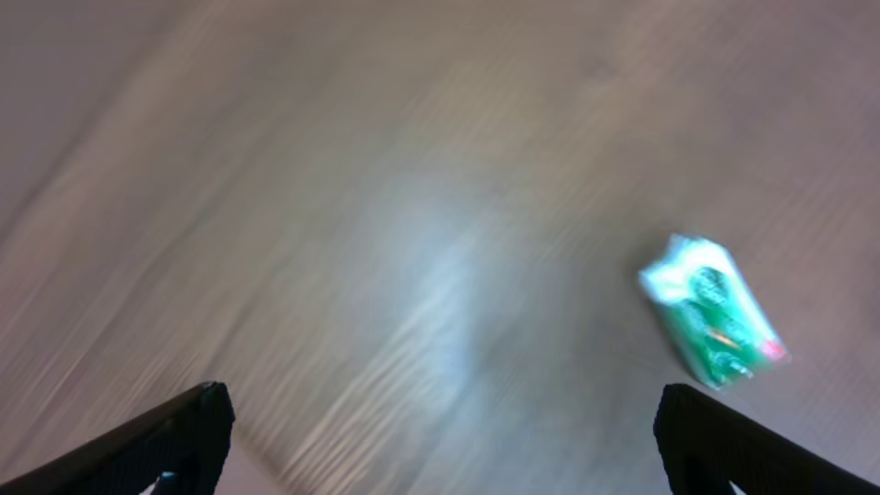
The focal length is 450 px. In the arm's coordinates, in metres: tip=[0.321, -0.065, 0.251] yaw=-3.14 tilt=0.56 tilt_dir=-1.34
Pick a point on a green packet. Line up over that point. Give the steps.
Green packet: at (729, 343)
Spot straight below the gripper: (484, 326)
Error right in the image ≈ 0.169 m
Error up in the image ≈ -0.007 m
Image right, in the arm's axes = (cos(yaw), sin(yaw)) = (cos(-3.14), sin(-3.14)) = (-1.000, -0.002)
Image up, in the arm's axes = (-sin(yaw), cos(yaw)) = (0.002, -1.000)
Move = error right × image right + error up × image up = 0.169 × (-1.000, -0.002) + (-0.007) × (0.002, -1.000) = (-0.169, 0.007) m
Goal = tip + move = (0.321, -0.065) + (-0.169, 0.007) = (0.152, -0.058) m
Distance to move = √((-0.169)² + 0.007²) = 0.169 m
Lined up before the move (within 0.02 m)? 0.169 ≥ 0.02, so no
